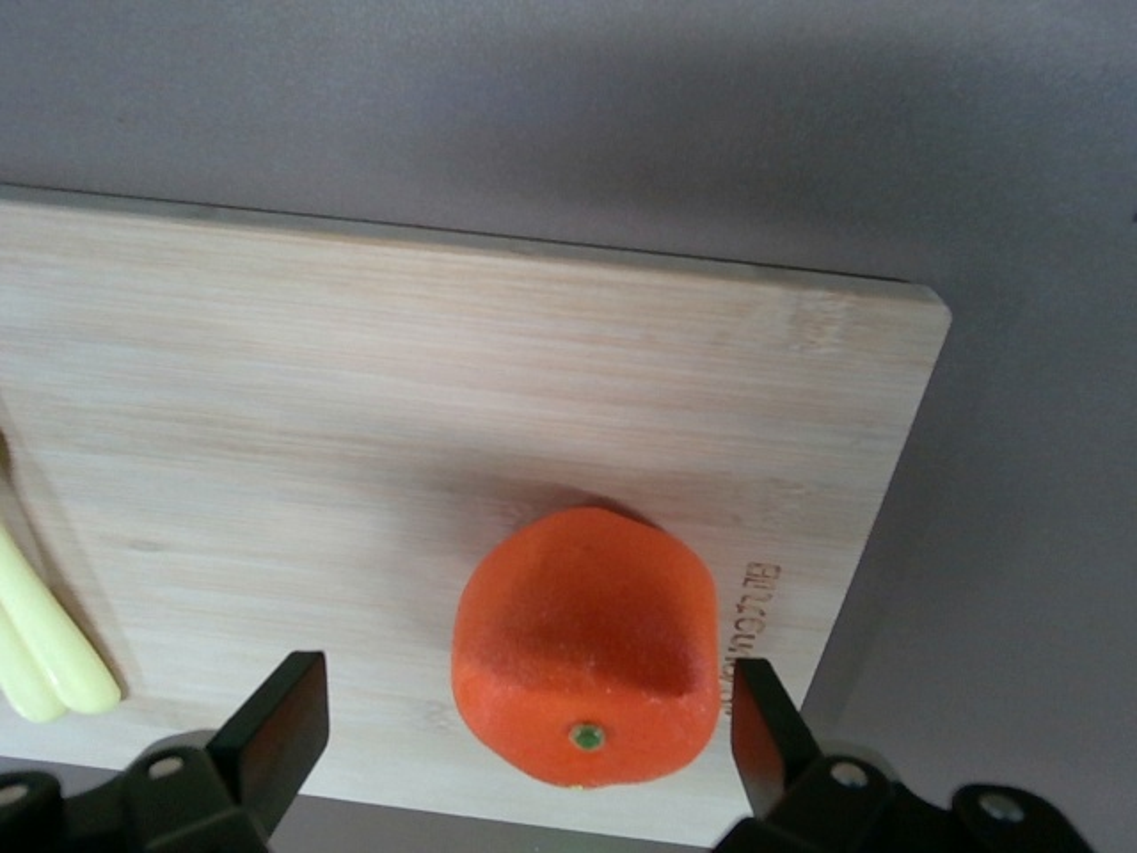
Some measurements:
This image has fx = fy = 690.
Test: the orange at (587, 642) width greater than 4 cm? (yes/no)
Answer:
Yes
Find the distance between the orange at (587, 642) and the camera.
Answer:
15.8 cm
